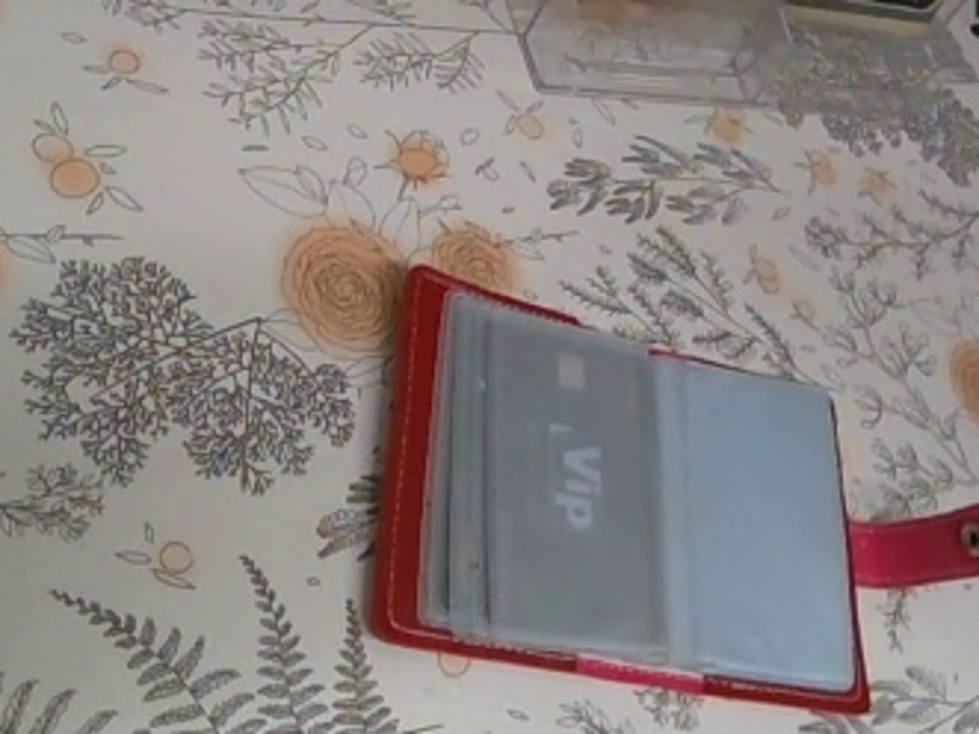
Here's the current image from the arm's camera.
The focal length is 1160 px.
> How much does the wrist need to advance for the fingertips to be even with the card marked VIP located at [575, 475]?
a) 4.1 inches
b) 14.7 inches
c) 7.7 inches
c
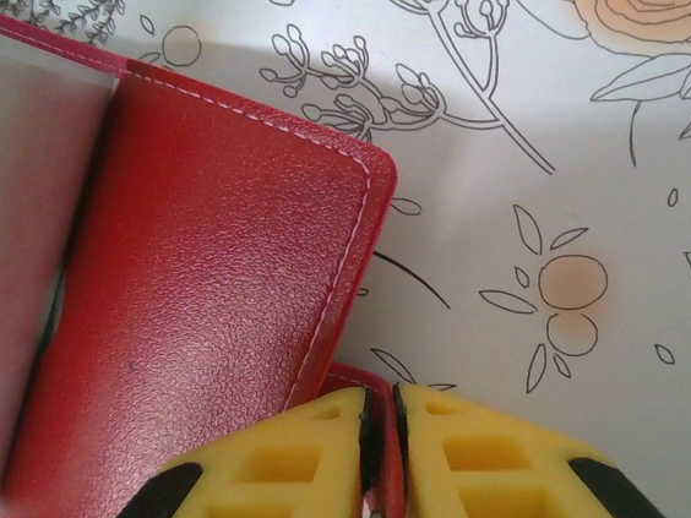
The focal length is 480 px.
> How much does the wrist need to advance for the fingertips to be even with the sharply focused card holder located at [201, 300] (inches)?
0.4 inches
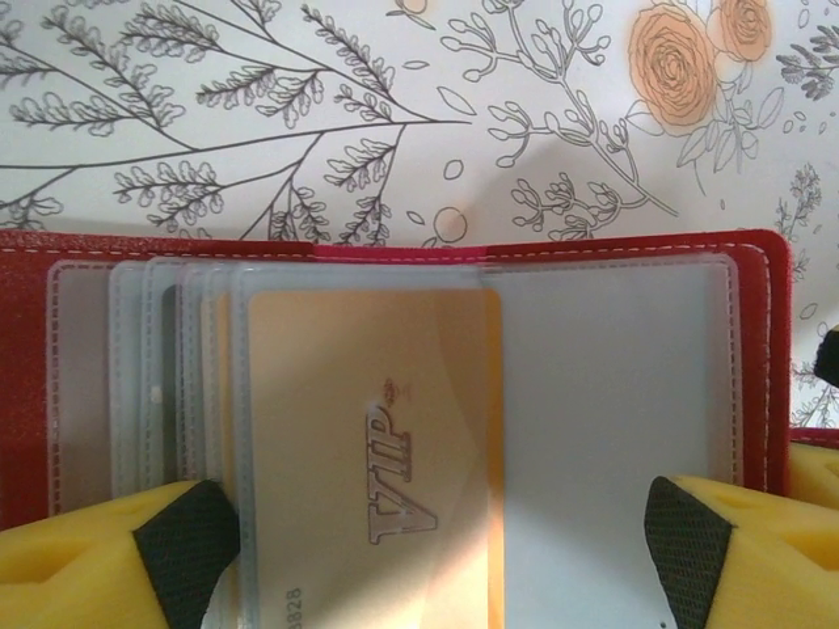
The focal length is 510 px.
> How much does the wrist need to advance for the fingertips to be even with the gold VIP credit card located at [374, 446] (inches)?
0.2 inches
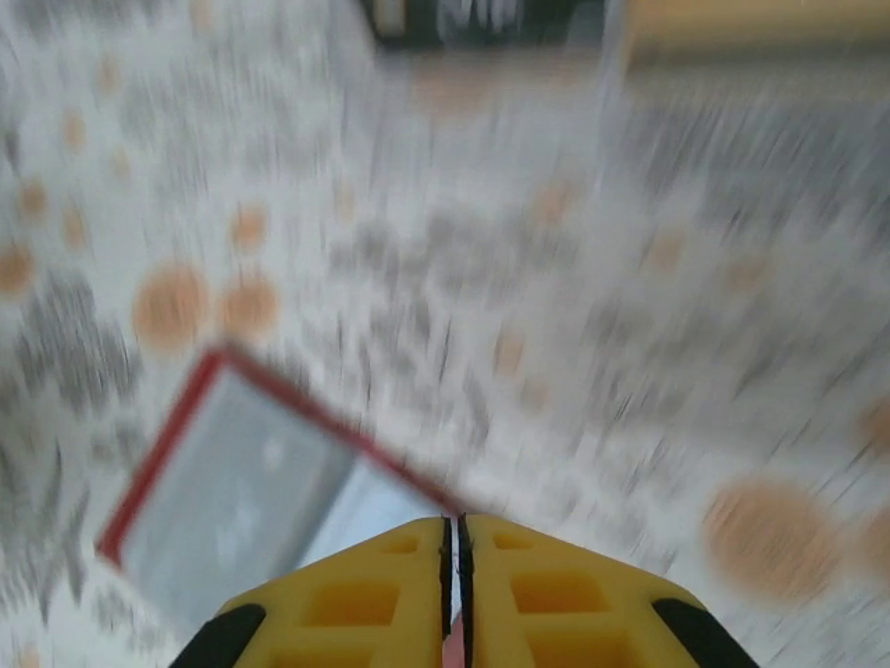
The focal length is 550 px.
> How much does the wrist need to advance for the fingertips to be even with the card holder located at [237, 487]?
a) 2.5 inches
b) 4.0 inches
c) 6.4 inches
b
